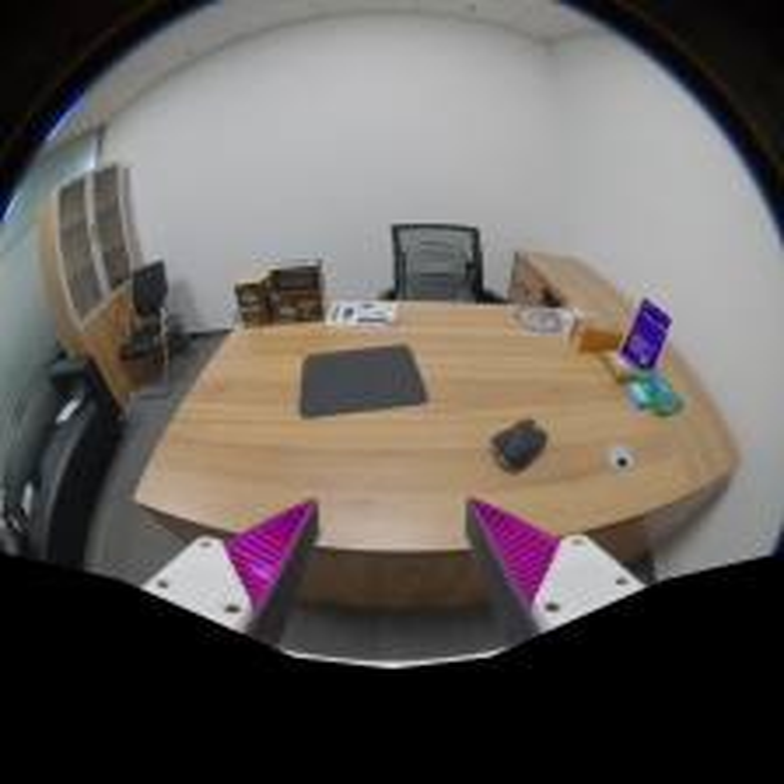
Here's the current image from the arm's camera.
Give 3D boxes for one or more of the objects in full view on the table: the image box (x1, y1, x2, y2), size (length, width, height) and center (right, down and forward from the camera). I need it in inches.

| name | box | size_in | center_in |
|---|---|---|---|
| black computer mouse | [490, 420, 546, 472] | [4.3, 2.8, 1.9] | [8.8, 3.6, 19.2] |

